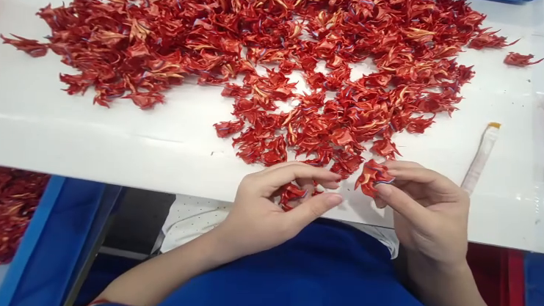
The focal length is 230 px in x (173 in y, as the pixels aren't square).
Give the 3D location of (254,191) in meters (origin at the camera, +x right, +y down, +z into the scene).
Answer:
(-0.013, 0.039, 0.197)

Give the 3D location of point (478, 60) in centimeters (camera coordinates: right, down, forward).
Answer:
(28.9, -16.9, 26.9)

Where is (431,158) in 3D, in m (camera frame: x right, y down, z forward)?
(0.195, 0.009, 0.268)

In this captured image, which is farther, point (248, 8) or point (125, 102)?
point (125, 102)

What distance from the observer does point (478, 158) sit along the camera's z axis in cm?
25.9

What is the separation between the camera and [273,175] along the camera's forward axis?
19.6 centimetres

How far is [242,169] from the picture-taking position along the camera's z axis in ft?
0.934

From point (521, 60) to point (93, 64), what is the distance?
0.545 metres

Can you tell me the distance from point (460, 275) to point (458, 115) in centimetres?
22.5

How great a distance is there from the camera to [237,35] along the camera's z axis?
0.899 ft

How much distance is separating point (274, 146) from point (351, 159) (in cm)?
9.0

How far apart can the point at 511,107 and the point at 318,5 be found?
12.63 inches

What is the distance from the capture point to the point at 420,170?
0.625 ft

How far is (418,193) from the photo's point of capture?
0.718 ft

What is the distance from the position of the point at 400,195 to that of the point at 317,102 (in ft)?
0.514

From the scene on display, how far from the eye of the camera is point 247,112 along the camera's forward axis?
0.263 metres

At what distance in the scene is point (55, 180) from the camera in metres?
0.400

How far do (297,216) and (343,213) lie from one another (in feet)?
0.350

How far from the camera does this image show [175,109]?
29.3 cm
